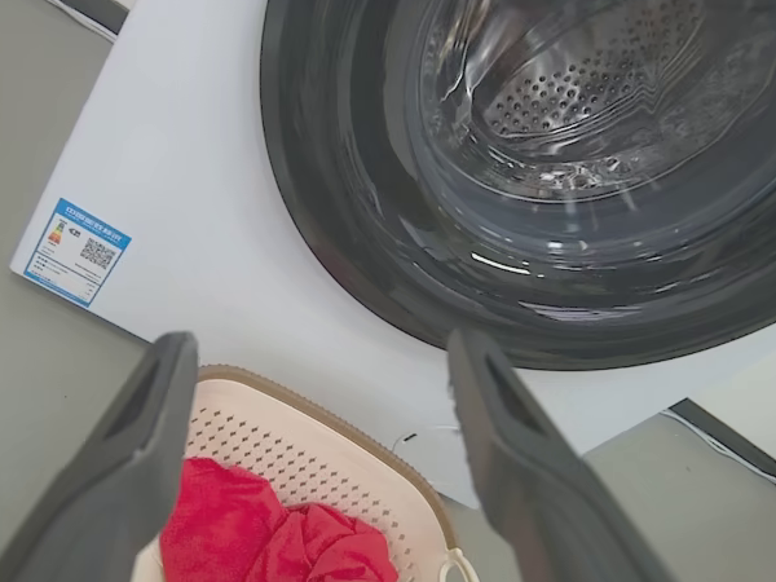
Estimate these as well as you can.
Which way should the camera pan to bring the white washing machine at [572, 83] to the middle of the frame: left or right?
right
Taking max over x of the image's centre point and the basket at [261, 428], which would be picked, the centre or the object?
the centre
